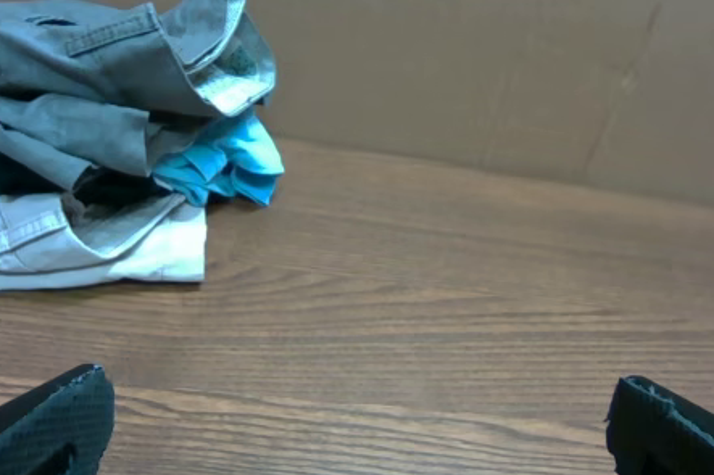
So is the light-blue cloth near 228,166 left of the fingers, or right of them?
Left
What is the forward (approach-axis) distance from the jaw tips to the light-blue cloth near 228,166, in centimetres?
About 33.9 centimetres
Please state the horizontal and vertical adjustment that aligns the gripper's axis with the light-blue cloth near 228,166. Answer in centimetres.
11.5 centimetres to the left and 8.8 centimetres down
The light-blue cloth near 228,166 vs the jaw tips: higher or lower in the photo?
Higher
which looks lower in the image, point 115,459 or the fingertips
Point 115,459
